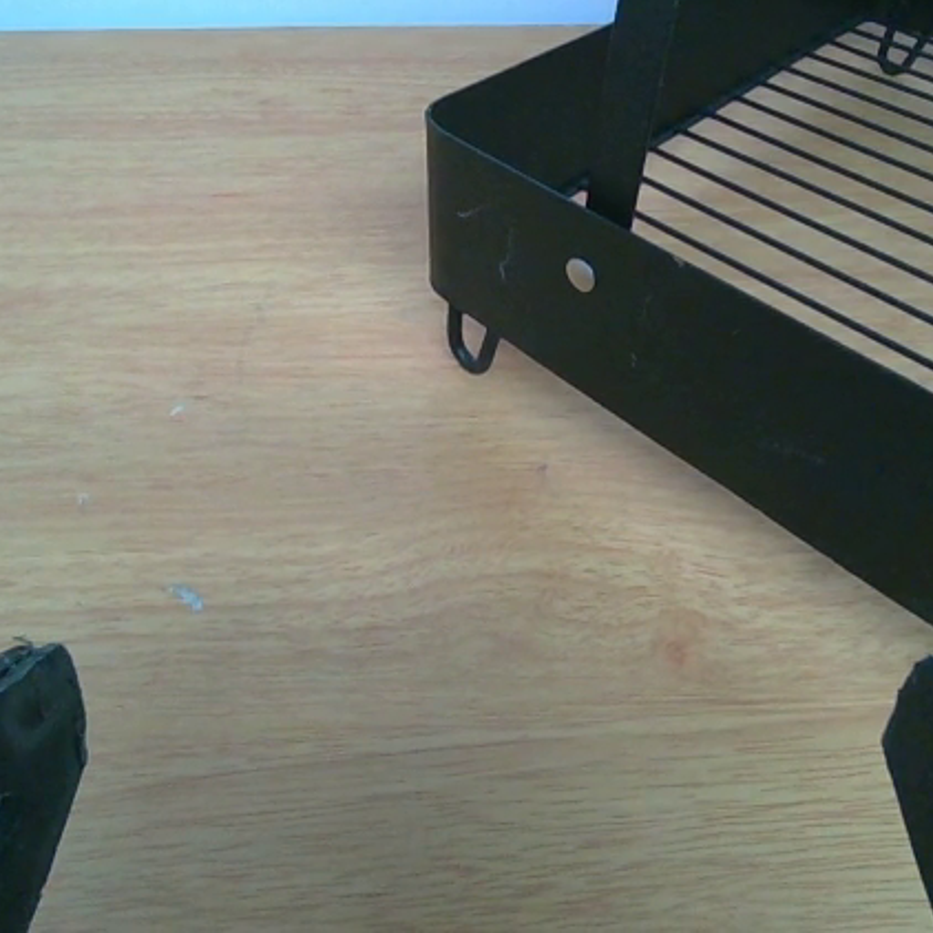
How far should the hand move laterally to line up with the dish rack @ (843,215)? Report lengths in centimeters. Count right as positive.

12.7

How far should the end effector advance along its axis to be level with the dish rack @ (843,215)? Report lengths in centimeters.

23.9

